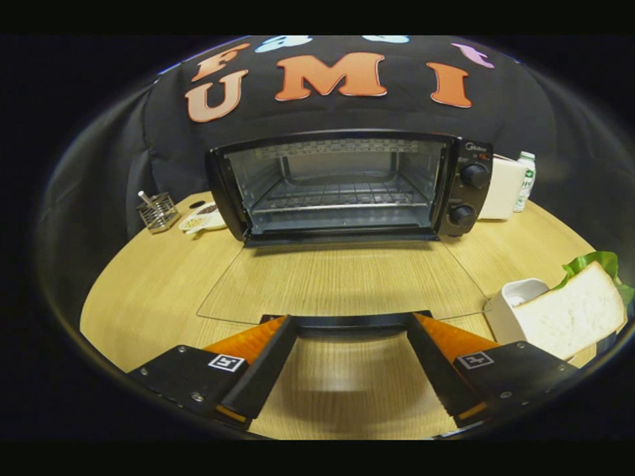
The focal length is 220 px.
farther from camera: the white dish near (203, 217) or the spot at pixel (407, 221)? white dish near (203, 217)
does the spot at pixel (211, 149) exceed 20 in in distance from the camera
Return a boolean. False
how far away is the dark handle near (350, 322) from the camera in this shot
Give it in inches. Number only. 6.7
Can you measure the spot at pixel (407, 221) to the bottle near (528, 181), in inches? Number only. 13.8
